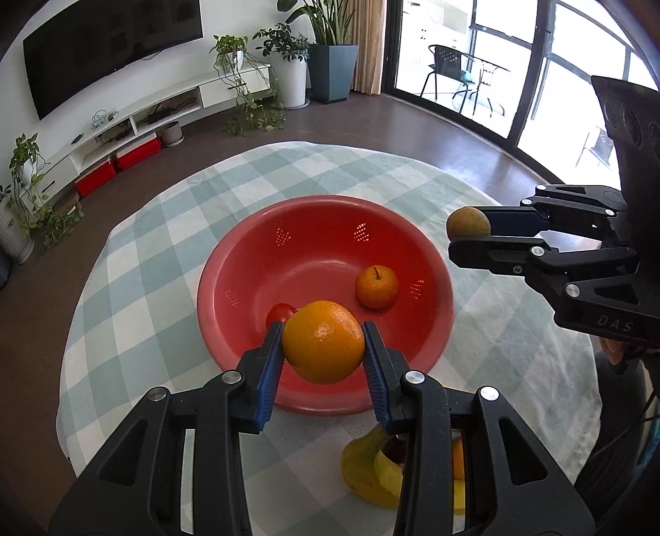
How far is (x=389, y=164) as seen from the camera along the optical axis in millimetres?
390

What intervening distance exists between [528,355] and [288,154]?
0.447 metres

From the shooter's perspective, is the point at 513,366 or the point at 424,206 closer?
the point at 513,366

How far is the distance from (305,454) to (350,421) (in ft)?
0.146

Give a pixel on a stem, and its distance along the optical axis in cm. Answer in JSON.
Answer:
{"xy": [377, 273], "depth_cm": 21.8}

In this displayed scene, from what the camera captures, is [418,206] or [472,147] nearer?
[418,206]

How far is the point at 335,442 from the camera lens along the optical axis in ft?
0.529

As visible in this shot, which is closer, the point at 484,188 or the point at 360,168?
the point at 360,168

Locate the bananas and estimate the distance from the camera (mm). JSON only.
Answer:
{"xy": [371, 470], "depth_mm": 112}

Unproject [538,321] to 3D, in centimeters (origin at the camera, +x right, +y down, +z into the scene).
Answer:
(25.2, 6.7, 21.2)

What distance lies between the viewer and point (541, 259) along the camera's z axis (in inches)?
3.21

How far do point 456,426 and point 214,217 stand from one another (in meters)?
0.332

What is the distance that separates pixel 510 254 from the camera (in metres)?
0.099

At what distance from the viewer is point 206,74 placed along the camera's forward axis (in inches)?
53.64

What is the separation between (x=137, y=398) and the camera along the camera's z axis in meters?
0.164

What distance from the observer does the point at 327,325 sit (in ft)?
0.328

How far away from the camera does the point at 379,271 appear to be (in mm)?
219

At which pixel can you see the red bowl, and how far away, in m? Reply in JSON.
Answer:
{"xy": [231, 264], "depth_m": 0.208}

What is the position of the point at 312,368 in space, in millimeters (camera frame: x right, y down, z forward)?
(-4, 41, 95)

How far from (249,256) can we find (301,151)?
26.2 centimetres
